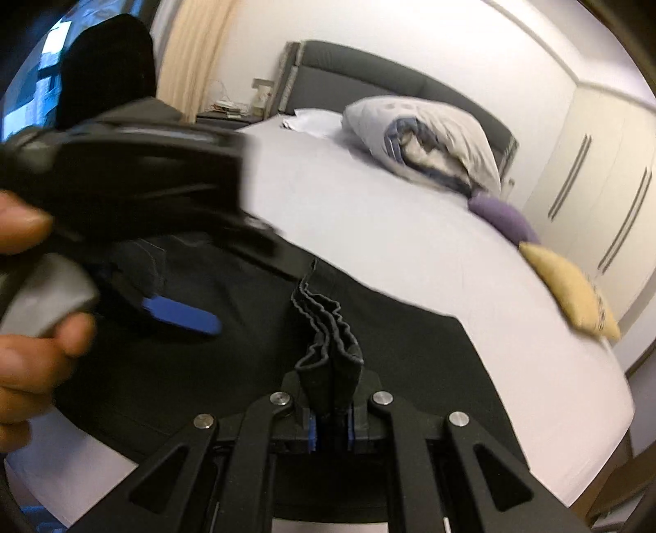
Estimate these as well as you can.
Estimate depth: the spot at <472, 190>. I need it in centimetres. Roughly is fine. 115
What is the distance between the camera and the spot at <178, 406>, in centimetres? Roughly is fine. 11
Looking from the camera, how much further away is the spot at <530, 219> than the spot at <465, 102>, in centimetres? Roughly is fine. 50
